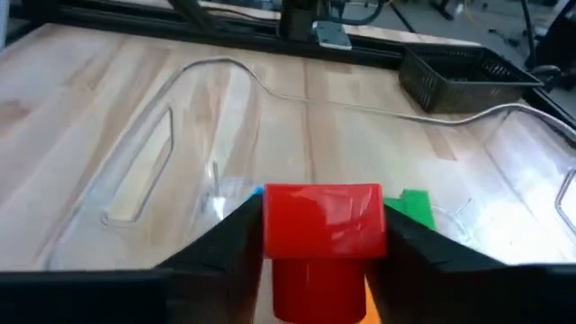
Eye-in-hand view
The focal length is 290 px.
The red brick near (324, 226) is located 29 mm from the end effector's fingertips.
